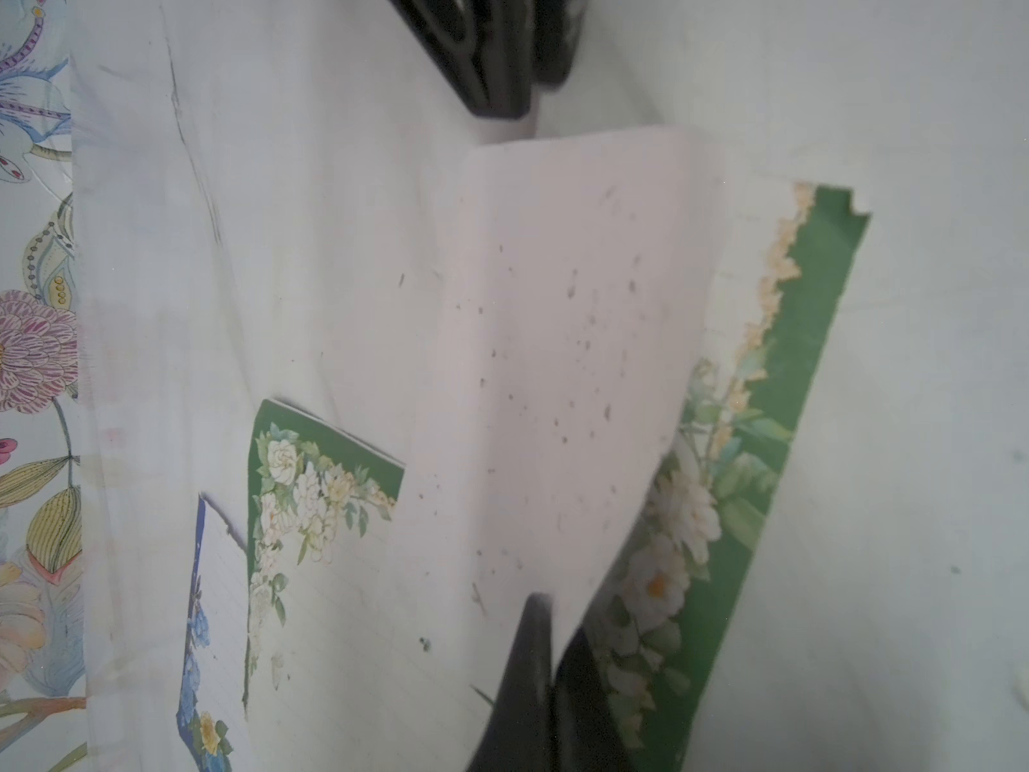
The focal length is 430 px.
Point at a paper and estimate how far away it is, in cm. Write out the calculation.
Location: (583, 248)
Opposite edges: (488, 692), (606, 134)
Size in the image = √((606 − 488)² + (692 − 134)²) = 570 px
Real size ≈ 12.4 cm
Depth = focal length × real size ÷ size in the image = 430 × 12.4 ÷ 570 = 9.4 cm
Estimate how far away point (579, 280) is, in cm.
9.1
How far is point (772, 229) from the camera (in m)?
0.074
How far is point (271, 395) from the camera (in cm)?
17.0
